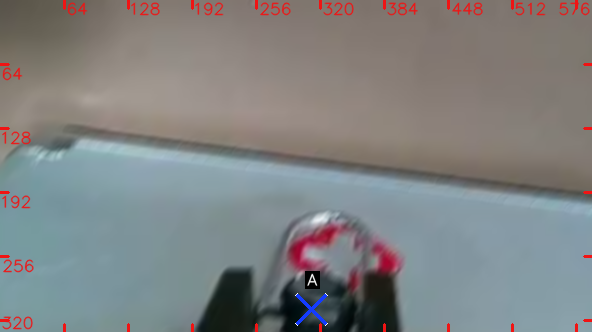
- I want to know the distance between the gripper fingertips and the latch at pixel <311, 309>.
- Looks like 13 mm.
